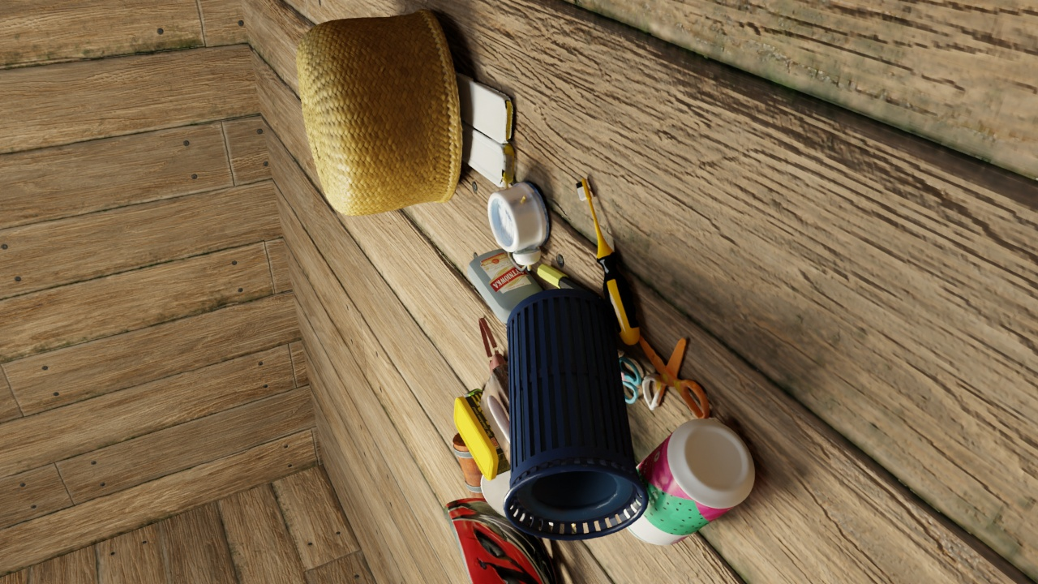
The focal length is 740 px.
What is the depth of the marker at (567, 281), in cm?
93.5
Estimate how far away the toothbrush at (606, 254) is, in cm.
83.3
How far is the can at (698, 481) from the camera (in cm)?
76.0
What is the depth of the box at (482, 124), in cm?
105.8
